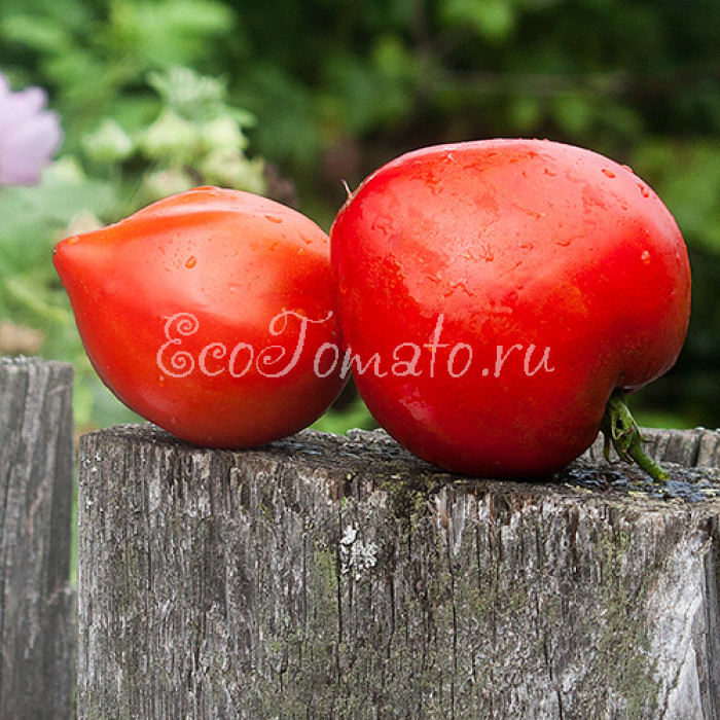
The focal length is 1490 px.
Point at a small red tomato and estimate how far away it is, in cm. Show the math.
Location: (506, 299)
Endpoints: (346, 336), (685, 259)
Span in pixels = √((685 − 346)² + (336 − 259)²) = 348 px
Real span ≈ 7.9 cm
Distance from the camera = focal length × real span ÷ span in pixels = 1490 × 7.9 ÷ 348 = 33.8 cm
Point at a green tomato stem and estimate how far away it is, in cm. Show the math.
Location: (627, 437)
Endpoints: (607, 404), (659, 481)
Span in pixels = √((659 − 607)² + (481 − 404)²) = 93 px
Real span ≈ 2.2 cm
Distance from the camera = focal length × real span ÷ span in pixels = 1490 × 2.2 ÷ 93 = 35.2 cm
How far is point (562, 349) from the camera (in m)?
0.33
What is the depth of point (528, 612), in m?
0.33
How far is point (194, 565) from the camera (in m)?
0.36
